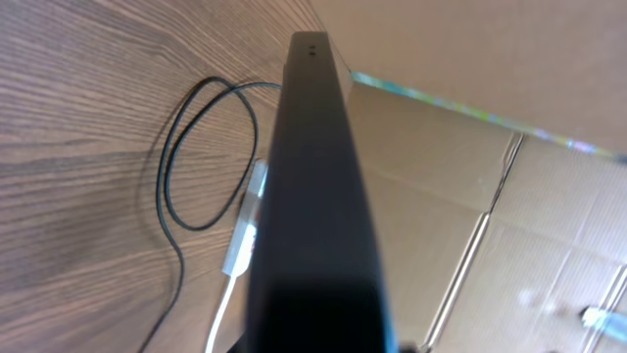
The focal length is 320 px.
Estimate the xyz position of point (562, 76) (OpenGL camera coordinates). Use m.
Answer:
(0.362, 0.146, -0.458)

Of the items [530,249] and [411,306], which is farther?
[411,306]

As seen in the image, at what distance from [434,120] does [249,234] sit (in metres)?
0.57

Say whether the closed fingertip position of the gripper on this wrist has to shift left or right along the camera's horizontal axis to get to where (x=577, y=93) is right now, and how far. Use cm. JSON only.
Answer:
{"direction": "right", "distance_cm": 41.5}

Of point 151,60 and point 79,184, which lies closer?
point 79,184

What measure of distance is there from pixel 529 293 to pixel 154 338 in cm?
79.8

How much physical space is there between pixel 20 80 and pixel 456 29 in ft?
1.53

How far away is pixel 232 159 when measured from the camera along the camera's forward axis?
45.5cm

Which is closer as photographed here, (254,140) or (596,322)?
(254,140)

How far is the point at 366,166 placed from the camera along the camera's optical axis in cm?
87.4

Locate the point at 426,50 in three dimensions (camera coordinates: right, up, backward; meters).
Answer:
(0.187, 0.211, -0.528)

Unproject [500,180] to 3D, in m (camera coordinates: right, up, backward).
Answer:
(0.453, -0.009, -0.772)

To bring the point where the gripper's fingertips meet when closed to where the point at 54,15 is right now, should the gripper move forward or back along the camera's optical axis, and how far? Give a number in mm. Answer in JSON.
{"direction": "forward", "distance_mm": 103}

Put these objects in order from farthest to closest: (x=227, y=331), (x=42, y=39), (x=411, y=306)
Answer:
(x=411, y=306) > (x=227, y=331) > (x=42, y=39)

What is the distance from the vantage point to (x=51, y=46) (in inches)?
7.98

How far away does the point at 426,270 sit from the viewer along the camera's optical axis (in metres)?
0.82

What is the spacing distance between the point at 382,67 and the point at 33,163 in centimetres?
62.9

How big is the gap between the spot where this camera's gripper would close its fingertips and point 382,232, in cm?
78.9

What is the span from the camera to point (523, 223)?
0.75 meters

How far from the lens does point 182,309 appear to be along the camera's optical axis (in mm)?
475

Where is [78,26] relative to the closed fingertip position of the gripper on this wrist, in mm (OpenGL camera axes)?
(-159, 136, -118)

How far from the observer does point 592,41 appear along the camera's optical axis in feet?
1.16

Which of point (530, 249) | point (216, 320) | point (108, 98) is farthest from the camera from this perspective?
point (530, 249)

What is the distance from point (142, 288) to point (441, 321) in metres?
0.72

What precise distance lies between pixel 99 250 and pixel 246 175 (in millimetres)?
245

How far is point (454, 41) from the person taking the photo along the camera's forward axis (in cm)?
46.6

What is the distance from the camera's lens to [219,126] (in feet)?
1.30
